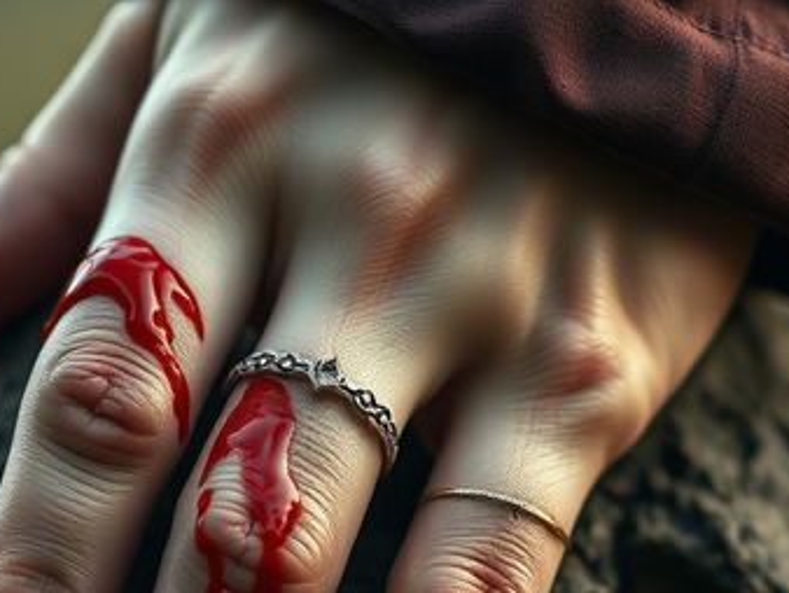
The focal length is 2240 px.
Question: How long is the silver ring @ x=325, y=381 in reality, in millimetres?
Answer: About 20mm

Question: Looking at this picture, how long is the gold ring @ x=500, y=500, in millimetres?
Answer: About 18mm

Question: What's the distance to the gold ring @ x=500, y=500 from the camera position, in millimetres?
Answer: About 273mm

